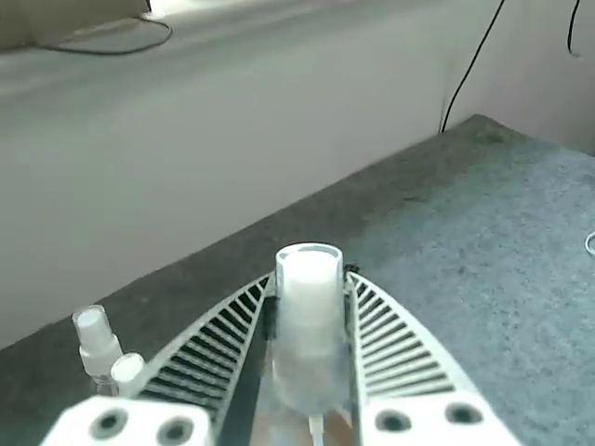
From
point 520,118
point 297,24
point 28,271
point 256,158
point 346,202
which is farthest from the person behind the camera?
point 520,118

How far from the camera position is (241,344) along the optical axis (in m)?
0.104

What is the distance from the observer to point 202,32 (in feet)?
1.233

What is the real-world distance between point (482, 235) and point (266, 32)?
0.321 metres

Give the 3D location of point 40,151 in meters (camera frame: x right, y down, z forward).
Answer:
(-0.220, -0.061, 0.361)

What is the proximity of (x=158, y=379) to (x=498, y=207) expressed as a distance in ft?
1.662

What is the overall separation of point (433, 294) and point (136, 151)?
12.69 inches

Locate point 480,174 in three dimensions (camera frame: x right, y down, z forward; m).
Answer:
(0.248, -0.066, 0.570)

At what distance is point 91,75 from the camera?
1.169 ft

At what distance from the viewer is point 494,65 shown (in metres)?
0.677

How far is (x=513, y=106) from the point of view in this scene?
763mm

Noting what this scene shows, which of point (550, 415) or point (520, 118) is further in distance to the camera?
point (520, 118)

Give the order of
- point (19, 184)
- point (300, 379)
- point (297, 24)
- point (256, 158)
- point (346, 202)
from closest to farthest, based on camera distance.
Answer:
point (300, 379), point (19, 184), point (297, 24), point (256, 158), point (346, 202)

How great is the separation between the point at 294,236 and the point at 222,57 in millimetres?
214

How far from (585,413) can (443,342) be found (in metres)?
0.110

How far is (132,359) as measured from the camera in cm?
22.1

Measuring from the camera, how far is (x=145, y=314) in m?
0.436

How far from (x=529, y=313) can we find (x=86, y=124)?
0.433 meters

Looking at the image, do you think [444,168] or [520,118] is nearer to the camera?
[444,168]

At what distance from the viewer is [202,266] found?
484 mm

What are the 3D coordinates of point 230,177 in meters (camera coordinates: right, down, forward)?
(-0.077, -0.053, 0.485)

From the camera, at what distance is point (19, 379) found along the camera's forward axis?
391 millimetres

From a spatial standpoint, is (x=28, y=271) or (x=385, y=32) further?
(x=385, y=32)
